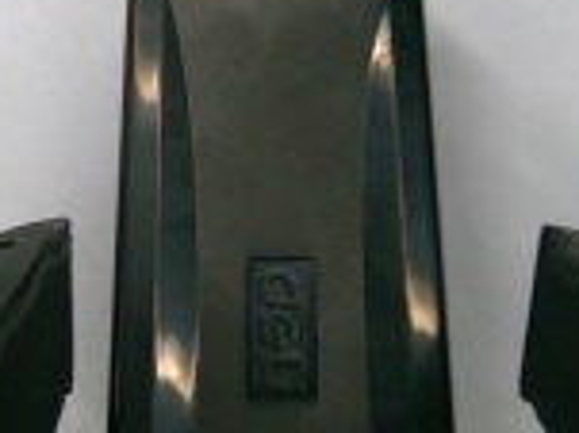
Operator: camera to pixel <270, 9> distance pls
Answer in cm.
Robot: 13.5
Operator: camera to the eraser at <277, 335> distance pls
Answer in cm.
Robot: 10.7
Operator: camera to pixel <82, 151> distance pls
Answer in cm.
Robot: 15.4
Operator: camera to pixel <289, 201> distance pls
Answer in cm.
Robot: 12.5
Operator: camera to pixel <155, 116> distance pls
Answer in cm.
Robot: 11.8
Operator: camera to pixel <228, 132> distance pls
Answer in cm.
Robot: 12.0
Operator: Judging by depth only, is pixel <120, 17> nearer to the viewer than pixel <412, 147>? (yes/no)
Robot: No
